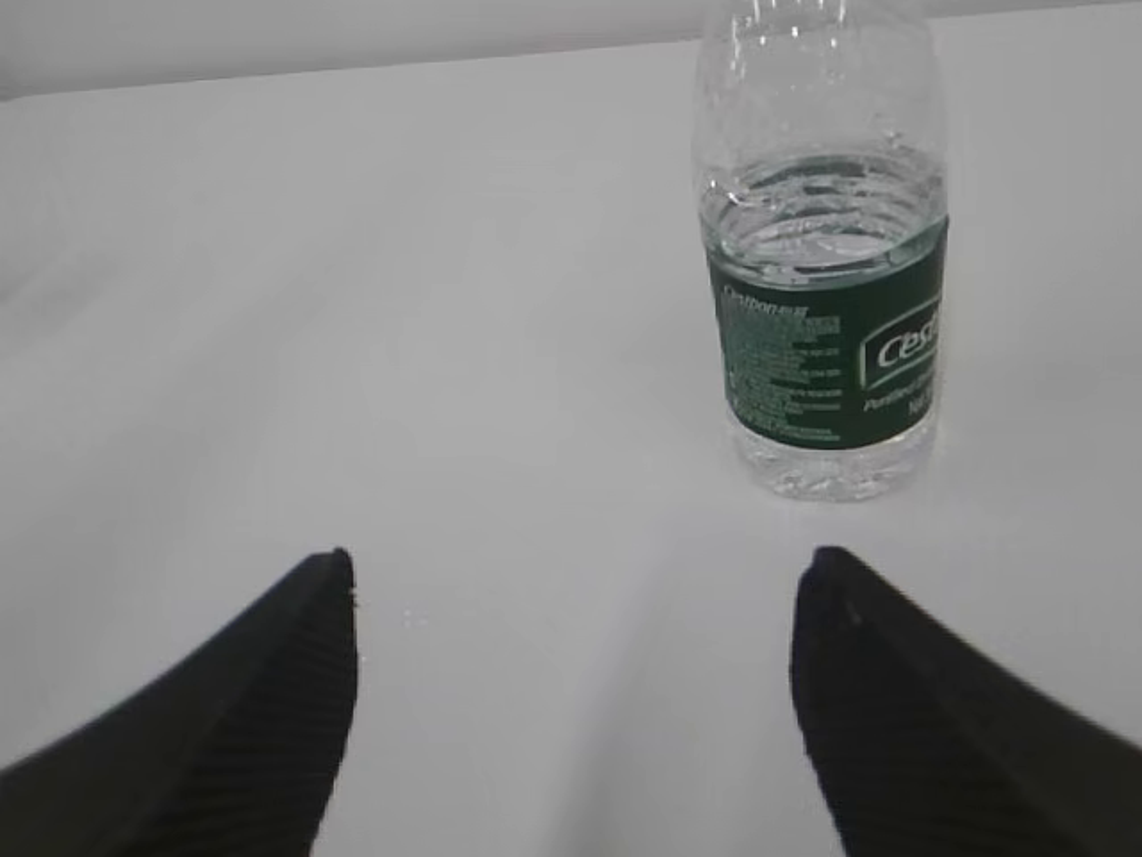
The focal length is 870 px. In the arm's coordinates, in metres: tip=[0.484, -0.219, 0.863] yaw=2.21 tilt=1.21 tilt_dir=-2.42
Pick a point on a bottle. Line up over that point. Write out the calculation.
Bottle: at (825, 268)
Spot straight below the gripper: (659, 842)
Offset right in the picture ≈ 0.057 m
Offset up in the picture ≈ 0.096 m
Picture right, in the arm's axes = (cos(yaw), sin(yaw)) = (cos(2.21), sin(2.21)) = (-0.597, 0.803)
Picture up, in the arm's axes = (-sin(yaw), cos(yaw)) = (-0.803, -0.597)
Move = offset right × picture right + offset up × picture up = 0.057 × (-0.597, 0.803) + 0.096 × (-0.803, -0.597) = (-0.111, -0.012) m
New position = tip + move = (0.484, -0.219) + (-0.111, -0.012) = (0.373, -0.231) m
Length of the move = √((-0.111)² + (-0.012)²) = 0.112 m
Lined up before the move (within 0.02 m)? 0.112 ≥ 0.02, so no
